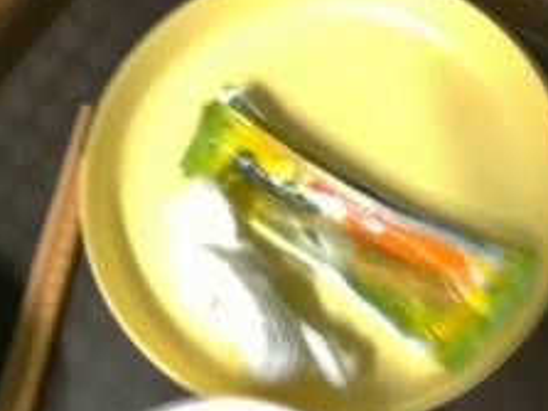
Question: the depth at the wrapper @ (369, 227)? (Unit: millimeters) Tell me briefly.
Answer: From the viewpoint of this photo, the wrapper @ (369, 227) is 304mm away.

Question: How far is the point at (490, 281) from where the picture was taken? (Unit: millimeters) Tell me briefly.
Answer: The camera is separated from the point at (490, 281) by 289mm.

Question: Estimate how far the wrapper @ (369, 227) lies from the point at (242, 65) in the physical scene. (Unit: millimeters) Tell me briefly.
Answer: distance from the point at (242, 65) to the wrapper @ (369, 227) is roughly 88mm

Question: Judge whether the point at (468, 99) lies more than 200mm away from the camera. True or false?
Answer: true

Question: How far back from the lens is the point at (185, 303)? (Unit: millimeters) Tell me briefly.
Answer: The depth of the point at (185, 303) is 307mm.

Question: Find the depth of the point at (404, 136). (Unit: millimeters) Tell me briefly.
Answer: The z-distance from the camera to the point at (404, 136) is 319mm.

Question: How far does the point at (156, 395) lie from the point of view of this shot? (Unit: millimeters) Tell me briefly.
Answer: The camera sees the point at (156, 395) at a depth of 304mm.

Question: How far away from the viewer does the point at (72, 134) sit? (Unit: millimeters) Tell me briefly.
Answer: The estimated depth of the point at (72, 134) from the camera is 338mm.

